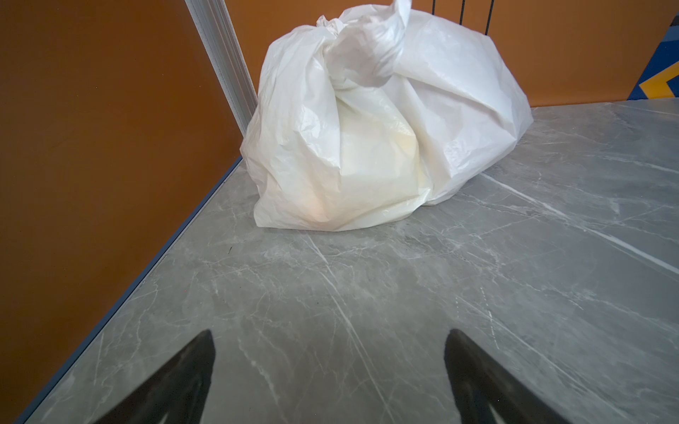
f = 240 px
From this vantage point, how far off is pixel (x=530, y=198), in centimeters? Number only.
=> 23.2
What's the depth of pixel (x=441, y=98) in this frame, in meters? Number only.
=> 0.205
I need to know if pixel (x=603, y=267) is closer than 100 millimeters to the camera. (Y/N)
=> N
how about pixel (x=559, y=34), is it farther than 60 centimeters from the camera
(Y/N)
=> N
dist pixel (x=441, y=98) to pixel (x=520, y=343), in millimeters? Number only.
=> 179
